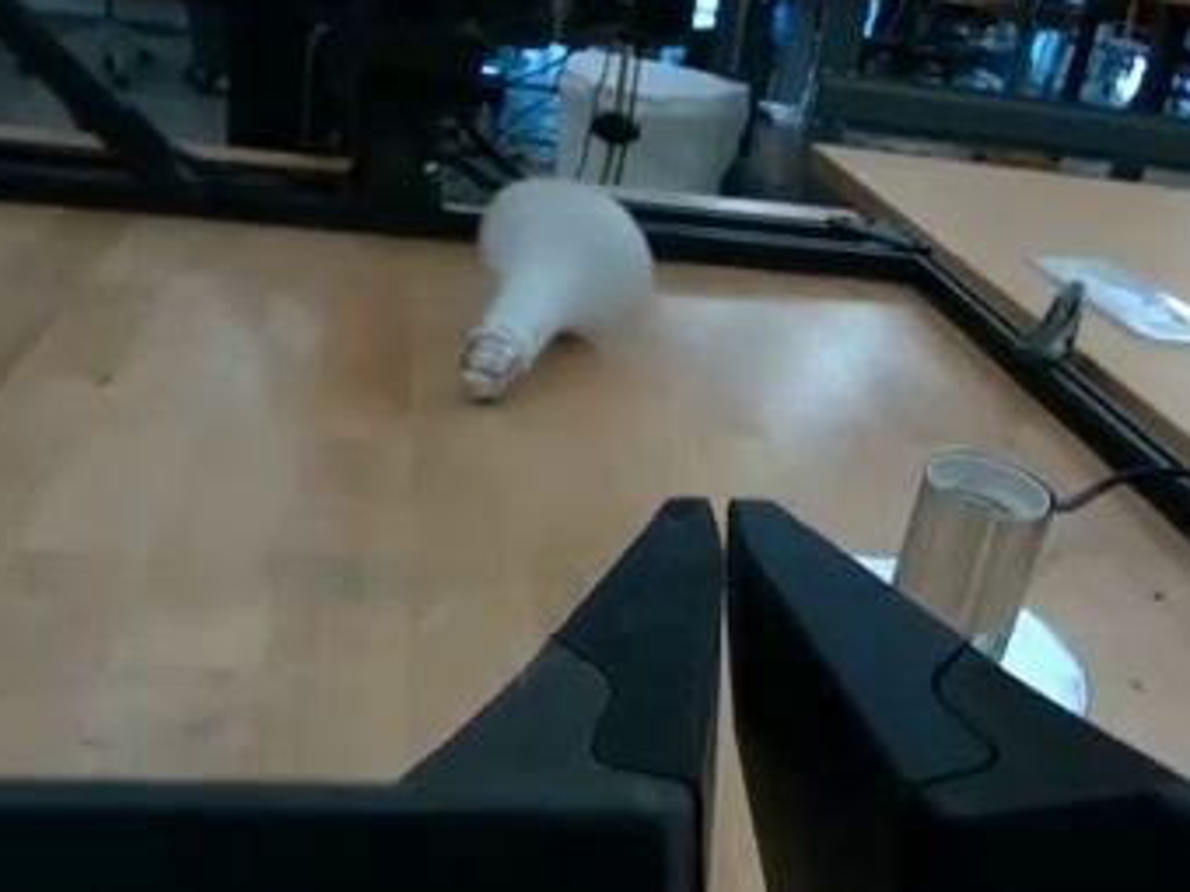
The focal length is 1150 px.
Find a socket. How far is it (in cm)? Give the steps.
Position in the image: (981, 550)
Edges: (907, 527), (1030, 569)
Size in pixels = √((1030 − 907)² + (569 − 527)²) = 130 px
Actual size ≈ 3.7 cm
Distance = focal length × actual size ÷ size in pixels = 1150 × 3.7 ÷ 130 = 32.7 cm
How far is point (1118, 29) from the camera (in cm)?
259.6
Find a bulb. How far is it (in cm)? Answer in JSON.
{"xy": [540, 267], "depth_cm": 59.1}
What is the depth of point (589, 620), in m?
0.079
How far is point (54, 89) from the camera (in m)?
0.672
